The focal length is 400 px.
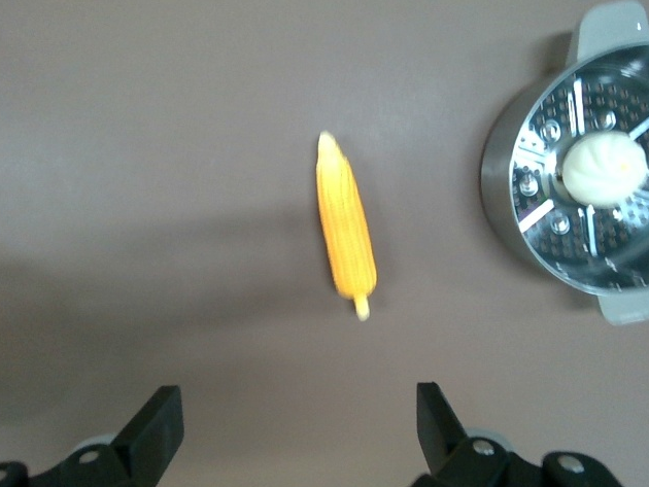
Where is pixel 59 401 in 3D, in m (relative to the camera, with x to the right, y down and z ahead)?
(-0.344, 0.204, 0.513)

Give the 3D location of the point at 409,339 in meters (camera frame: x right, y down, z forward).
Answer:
(0.104, 0.118, 0.488)

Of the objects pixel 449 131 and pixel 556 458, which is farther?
pixel 449 131

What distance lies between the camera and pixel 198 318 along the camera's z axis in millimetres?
488

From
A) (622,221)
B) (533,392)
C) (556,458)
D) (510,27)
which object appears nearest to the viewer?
(556,458)

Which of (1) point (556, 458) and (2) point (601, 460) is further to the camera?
(2) point (601, 460)

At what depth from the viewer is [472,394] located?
0.500m

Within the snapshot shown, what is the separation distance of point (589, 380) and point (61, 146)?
0.694 m

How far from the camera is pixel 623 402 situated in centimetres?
49.8

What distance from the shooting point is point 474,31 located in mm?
418

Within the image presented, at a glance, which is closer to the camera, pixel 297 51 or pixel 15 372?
pixel 297 51

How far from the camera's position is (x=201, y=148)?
44.8cm

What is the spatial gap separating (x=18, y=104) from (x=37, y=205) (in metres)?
0.113

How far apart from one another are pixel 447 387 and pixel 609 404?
8.19 inches

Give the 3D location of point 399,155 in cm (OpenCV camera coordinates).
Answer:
(8.4, -9.8, 44.6)

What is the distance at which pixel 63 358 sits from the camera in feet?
1.646

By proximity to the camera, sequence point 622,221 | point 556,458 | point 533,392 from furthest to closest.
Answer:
point 533,392
point 622,221
point 556,458

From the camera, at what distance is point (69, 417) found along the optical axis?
1.697ft

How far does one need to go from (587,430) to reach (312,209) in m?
0.454

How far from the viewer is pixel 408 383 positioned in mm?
499

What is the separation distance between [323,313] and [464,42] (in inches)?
13.38

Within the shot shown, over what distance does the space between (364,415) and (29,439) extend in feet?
1.452

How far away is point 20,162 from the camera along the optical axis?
45.5cm
